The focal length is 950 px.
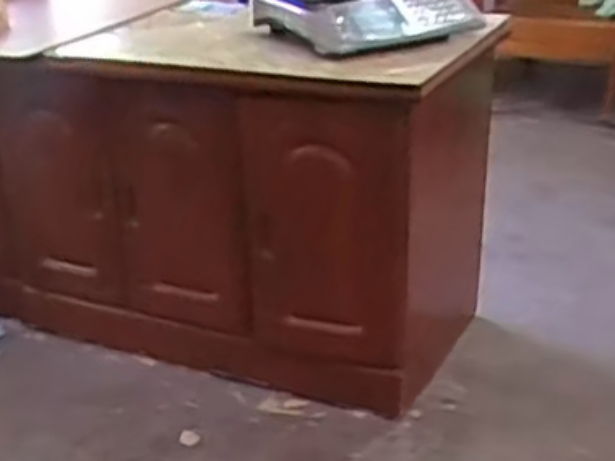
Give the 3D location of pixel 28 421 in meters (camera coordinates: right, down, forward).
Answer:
(-0.609, 0.414, 2.017)

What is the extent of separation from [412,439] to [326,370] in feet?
0.746

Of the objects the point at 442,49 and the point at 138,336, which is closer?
the point at 442,49

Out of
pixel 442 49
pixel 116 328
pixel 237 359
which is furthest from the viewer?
pixel 116 328

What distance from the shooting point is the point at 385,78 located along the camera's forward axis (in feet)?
5.377

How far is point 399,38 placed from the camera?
5.894 feet

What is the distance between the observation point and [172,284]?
2.113m

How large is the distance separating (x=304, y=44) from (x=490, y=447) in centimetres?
85.6

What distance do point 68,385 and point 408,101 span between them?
3.250 feet

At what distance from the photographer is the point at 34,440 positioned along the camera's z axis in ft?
6.396

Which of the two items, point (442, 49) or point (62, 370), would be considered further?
point (62, 370)

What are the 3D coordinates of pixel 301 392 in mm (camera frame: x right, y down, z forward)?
(-14, 350, 2034)

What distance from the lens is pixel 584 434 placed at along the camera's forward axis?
190.5 cm

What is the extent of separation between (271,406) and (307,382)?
0.092m

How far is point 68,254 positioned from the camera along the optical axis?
7.196 ft

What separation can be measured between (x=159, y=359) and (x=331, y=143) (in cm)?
69.7

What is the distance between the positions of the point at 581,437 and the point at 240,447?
2.234ft

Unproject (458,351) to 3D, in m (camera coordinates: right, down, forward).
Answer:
(0.341, 0.275, 2.151)

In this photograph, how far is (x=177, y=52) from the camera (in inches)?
71.39

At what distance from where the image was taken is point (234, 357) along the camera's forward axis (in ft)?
6.633

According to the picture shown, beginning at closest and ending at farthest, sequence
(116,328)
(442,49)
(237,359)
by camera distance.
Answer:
(442,49)
(237,359)
(116,328)

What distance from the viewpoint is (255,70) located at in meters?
1.717

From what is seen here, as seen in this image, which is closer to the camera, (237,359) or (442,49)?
(442,49)
